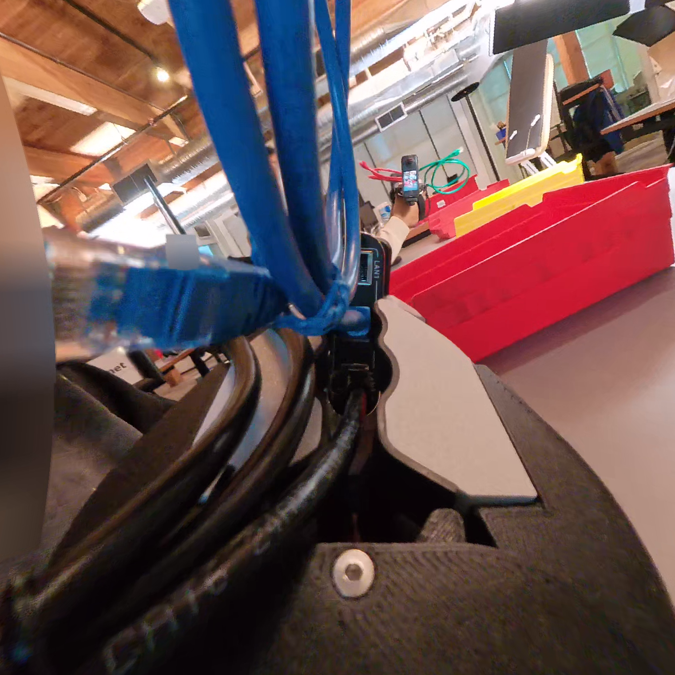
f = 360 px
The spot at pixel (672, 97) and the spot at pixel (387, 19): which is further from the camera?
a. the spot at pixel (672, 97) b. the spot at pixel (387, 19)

b

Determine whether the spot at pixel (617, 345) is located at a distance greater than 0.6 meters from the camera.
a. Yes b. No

b

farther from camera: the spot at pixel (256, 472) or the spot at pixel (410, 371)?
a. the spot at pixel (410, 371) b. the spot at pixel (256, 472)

a

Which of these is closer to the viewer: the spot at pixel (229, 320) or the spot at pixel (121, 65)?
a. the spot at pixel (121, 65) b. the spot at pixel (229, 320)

b

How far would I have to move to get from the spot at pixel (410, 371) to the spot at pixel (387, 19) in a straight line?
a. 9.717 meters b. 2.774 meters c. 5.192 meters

c

